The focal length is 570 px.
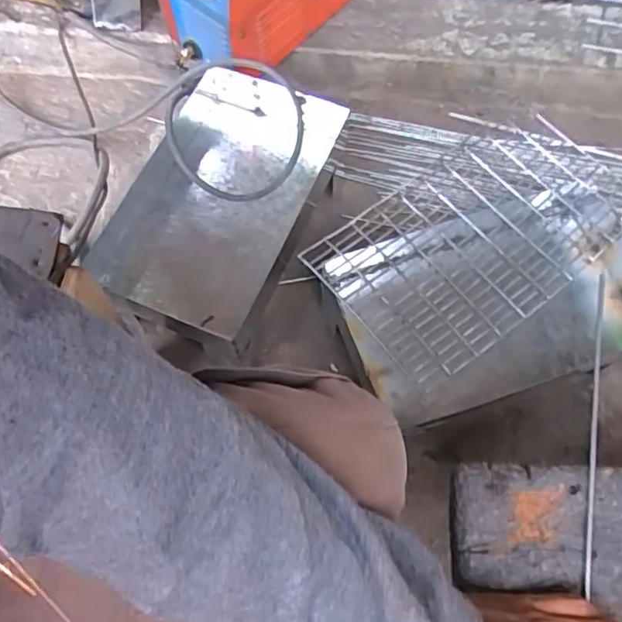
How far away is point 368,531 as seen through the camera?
0.885ft

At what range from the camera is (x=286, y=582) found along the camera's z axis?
0.777ft

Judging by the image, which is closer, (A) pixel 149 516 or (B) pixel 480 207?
(A) pixel 149 516

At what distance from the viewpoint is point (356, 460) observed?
1.070 feet

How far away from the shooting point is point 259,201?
2.583 feet

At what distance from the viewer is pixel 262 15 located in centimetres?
77.4

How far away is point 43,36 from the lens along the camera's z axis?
2.988ft

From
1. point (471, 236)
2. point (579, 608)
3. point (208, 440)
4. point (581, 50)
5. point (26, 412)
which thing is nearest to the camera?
point (26, 412)

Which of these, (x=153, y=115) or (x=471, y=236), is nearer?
(x=471, y=236)

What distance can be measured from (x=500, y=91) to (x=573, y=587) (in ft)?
2.617

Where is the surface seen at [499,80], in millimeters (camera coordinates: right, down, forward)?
(301, -371, 916)

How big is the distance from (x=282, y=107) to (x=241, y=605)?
71.9cm

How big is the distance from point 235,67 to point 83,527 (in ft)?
2.339

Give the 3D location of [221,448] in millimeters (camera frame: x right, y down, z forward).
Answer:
(-36, 54, 228)

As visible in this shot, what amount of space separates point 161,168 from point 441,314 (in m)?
0.453

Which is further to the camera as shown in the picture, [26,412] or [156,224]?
[156,224]

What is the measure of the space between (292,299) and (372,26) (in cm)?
46.8

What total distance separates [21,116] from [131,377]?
95.0 cm

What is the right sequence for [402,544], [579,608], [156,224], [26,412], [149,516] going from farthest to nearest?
1. [156,224]
2. [579,608]
3. [402,544]
4. [149,516]
5. [26,412]

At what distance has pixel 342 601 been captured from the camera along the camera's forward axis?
0.827 ft

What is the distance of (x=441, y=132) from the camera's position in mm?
950

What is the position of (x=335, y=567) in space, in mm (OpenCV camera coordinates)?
(10, 111, 252)

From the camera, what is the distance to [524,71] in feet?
2.953
